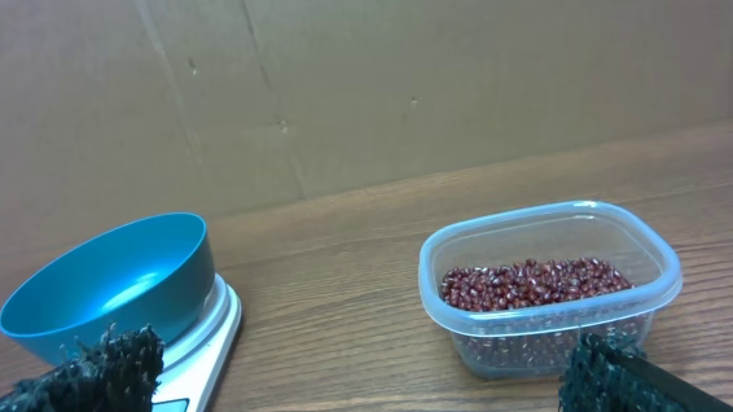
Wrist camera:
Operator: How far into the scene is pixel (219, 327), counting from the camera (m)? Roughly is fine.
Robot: Around 0.38 metres.
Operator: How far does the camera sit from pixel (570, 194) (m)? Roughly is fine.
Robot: Around 0.48 metres.
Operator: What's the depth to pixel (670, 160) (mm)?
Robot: Around 497 millimetres.
